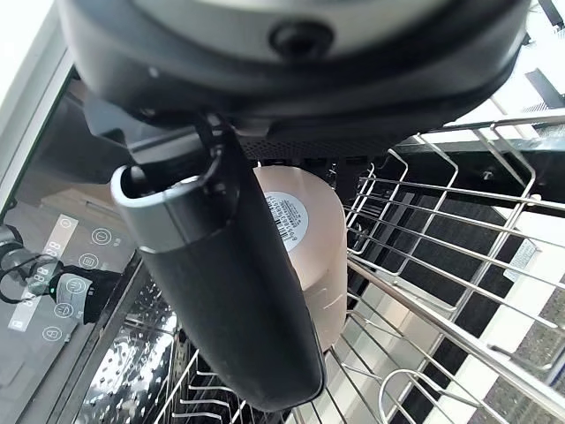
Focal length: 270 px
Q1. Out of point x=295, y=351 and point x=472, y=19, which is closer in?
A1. Point x=472, y=19

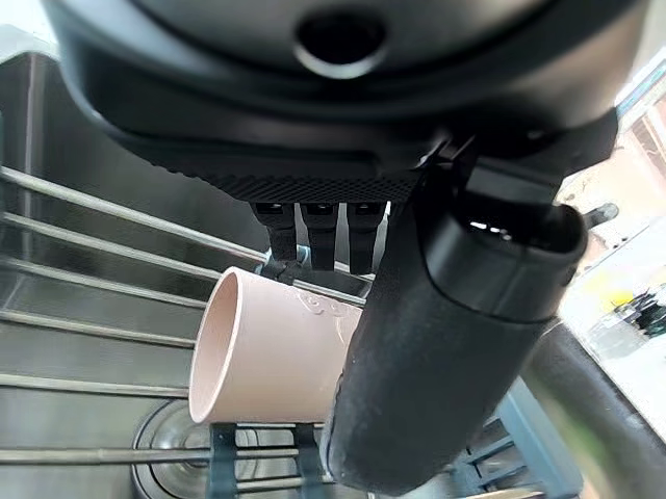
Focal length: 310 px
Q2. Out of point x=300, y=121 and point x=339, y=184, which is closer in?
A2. Point x=300, y=121

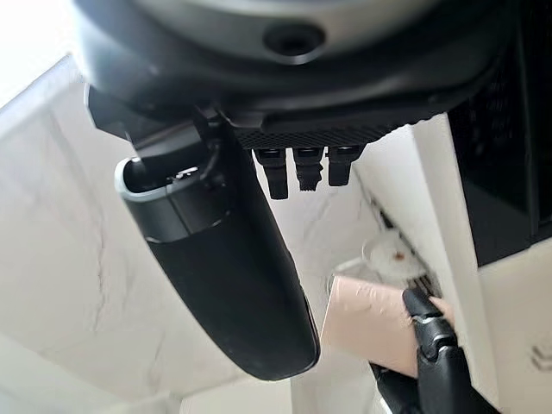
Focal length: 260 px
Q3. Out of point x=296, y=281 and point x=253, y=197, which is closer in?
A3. Point x=253, y=197

